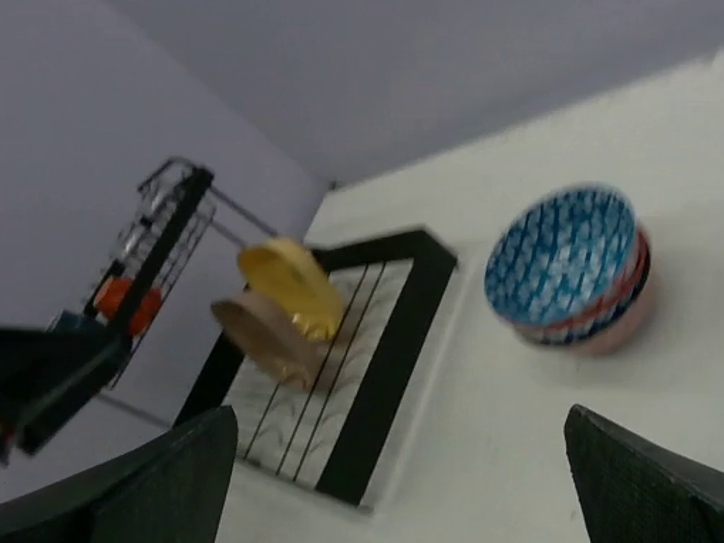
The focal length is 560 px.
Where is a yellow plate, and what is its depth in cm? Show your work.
Location: (310, 309)
Edges: (254, 246), (339, 323)
Apparent span = sqrt((339 - 254)^2 + (323 - 246)^2) = 115 px
Actual span ≈ 14.3 cm
Depth = focal length * actual span / apparent span = 560 * 14.3 / 115 = 69.6 cm
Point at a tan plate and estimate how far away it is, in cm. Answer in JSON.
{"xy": [253, 321], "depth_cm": 64.7}
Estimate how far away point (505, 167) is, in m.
0.642
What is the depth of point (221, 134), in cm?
91.2
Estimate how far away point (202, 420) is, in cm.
13.2
